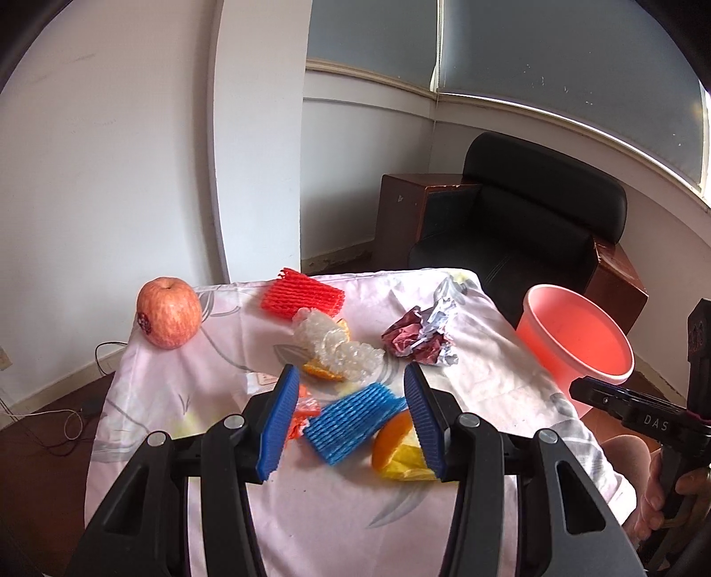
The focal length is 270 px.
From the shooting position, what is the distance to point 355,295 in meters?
0.374

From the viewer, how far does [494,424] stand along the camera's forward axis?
0.746ft

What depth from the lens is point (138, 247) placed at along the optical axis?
64.5 cm

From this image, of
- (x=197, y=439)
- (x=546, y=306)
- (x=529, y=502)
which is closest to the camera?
(x=529, y=502)

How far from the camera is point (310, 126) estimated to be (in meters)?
0.941

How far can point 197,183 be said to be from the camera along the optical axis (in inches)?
26.88

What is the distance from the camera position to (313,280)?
0.342m

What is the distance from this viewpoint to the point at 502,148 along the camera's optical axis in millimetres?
978

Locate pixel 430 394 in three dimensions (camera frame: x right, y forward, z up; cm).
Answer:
(2.8, 9.2, -3.4)

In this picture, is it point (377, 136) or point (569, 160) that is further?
point (377, 136)

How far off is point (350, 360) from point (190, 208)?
768mm

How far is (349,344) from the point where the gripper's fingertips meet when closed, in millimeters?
123

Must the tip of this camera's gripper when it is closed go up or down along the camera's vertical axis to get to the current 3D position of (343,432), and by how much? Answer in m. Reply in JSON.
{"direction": "down", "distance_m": 0.074}

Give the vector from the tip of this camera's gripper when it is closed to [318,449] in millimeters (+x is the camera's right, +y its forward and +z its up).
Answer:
(-28, 66, -84)

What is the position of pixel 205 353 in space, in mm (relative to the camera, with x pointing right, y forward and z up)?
(-167, 272, -59)

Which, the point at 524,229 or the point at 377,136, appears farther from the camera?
the point at 377,136

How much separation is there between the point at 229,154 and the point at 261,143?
99 mm

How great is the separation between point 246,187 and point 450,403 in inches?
31.39

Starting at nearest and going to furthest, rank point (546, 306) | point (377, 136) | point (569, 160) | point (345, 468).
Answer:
point (345, 468) → point (546, 306) → point (569, 160) → point (377, 136)

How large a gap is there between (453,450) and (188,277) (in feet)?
3.179

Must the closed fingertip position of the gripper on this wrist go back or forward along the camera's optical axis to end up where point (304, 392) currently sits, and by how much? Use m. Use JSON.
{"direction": "forward", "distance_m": 0.084}

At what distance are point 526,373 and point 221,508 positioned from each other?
1.101ft

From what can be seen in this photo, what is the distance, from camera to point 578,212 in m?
0.799

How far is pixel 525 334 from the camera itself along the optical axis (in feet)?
1.075

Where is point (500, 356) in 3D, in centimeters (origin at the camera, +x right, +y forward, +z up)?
(18.1, 30.0, -6.8)

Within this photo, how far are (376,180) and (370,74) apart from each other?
57.2 centimetres

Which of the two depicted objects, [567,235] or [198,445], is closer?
[198,445]
